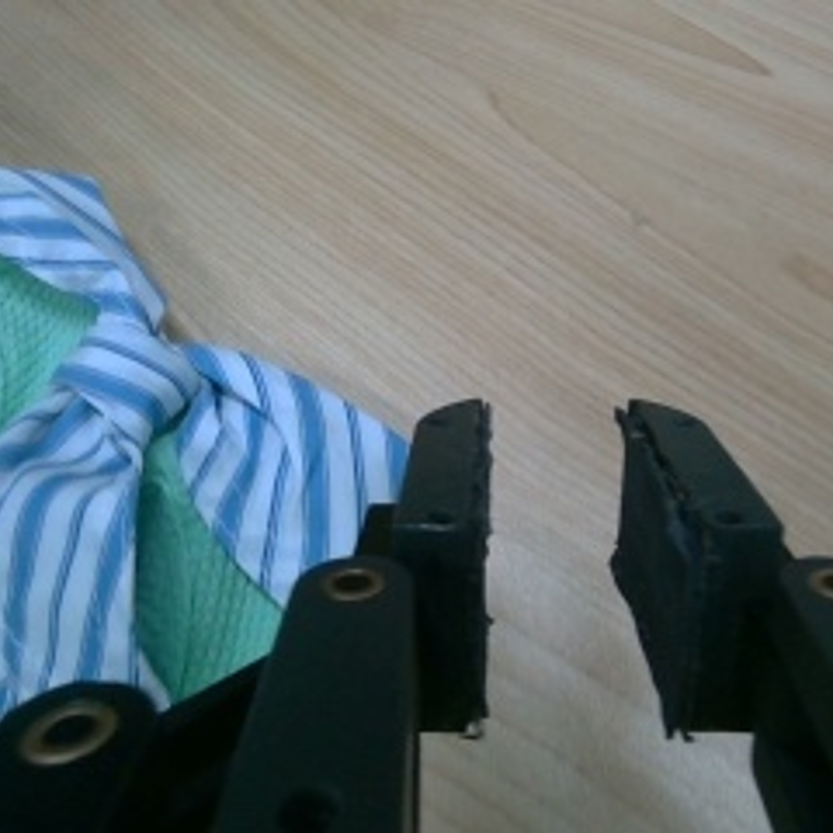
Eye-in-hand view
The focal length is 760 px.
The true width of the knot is 2 cm.
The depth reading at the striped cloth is 12 cm.
